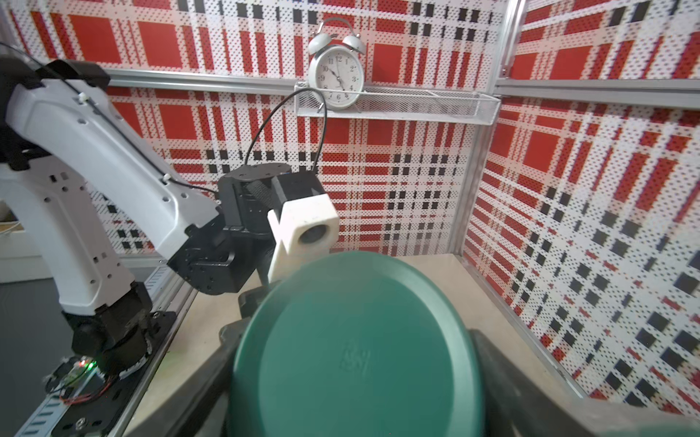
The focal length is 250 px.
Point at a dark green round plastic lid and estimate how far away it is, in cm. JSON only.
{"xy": [356, 360], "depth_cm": 7.7}
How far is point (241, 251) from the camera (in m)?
0.265
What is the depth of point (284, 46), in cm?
53.4
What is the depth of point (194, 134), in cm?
58.2
